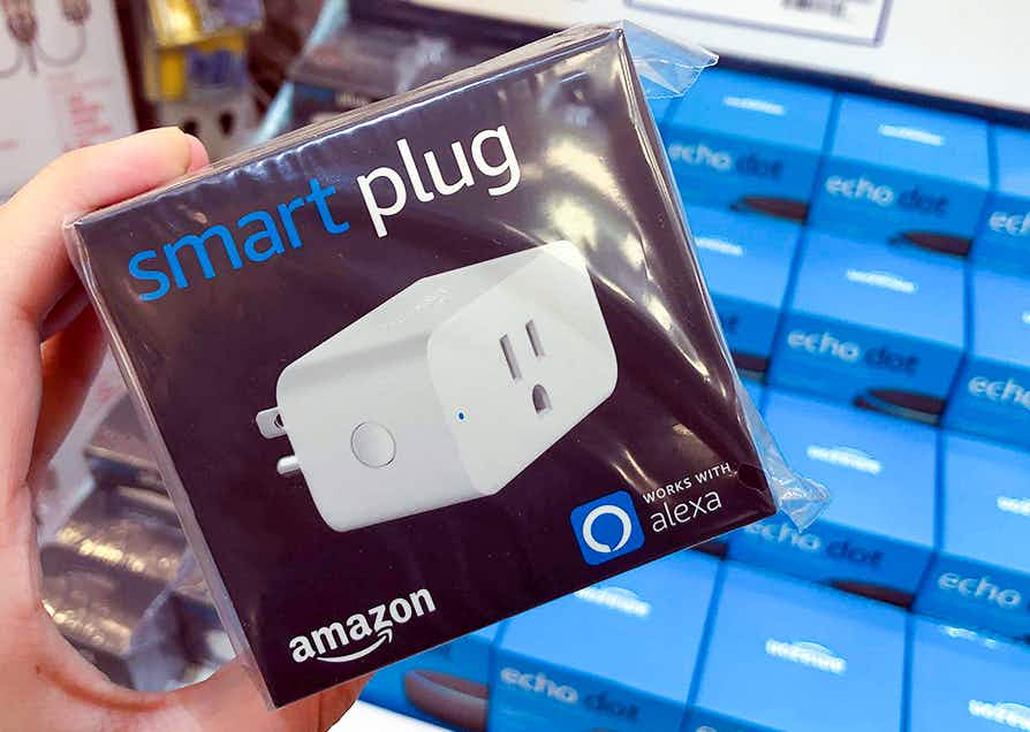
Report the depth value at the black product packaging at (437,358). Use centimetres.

24.1 centimetres

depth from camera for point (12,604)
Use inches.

9.8 inches

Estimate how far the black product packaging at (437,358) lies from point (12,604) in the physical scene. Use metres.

0.082 metres

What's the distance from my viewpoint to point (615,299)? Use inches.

9.6 inches

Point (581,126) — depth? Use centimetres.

24.2 centimetres

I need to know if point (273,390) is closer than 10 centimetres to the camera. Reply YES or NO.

NO

